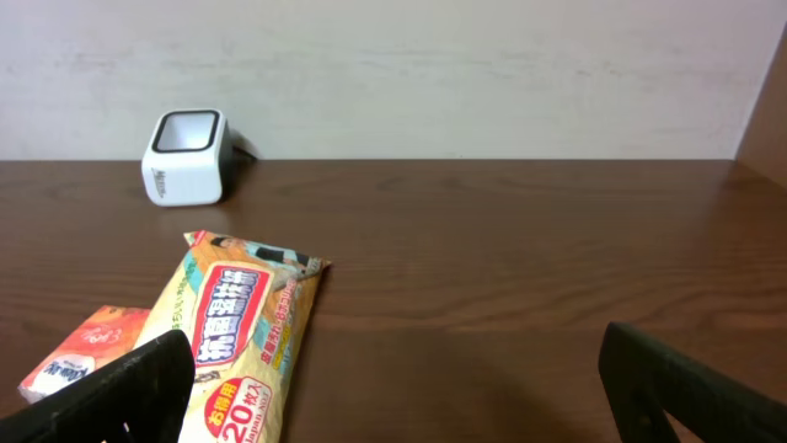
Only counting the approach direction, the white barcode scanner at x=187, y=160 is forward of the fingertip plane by 37.3 cm.
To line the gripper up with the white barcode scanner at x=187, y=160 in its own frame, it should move 23.7 cm to the left and 5.7 cm down.
